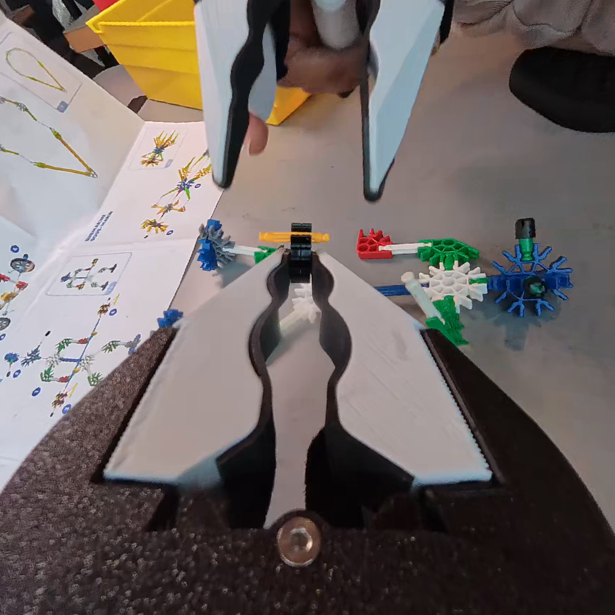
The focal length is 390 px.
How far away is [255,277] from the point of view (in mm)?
116

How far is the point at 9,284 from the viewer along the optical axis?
0.347 meters

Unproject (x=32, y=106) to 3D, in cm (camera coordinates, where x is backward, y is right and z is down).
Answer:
(-36.5, -26.3, -19.4)

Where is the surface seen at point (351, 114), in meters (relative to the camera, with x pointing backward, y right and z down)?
(-0.362, 0.042, -0.185)

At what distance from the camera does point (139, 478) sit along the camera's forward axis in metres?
0.065

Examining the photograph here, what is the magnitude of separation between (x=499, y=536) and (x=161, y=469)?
0.053 metres

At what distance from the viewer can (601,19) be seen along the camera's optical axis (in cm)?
23.8

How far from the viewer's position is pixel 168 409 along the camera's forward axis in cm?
7.6

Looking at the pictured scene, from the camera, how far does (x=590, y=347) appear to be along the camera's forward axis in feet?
0.616

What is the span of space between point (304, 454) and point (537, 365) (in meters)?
0.123

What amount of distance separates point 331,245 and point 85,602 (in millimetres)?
246

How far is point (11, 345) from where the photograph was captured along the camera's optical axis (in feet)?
1.033

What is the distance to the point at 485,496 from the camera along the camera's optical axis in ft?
0.206

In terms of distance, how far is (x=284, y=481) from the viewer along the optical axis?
0.640 feet

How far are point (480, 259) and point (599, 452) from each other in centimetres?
11.4

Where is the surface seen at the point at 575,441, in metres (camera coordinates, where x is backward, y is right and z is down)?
(-0.169, 0.115, 0.057)

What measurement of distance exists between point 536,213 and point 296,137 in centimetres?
22.5
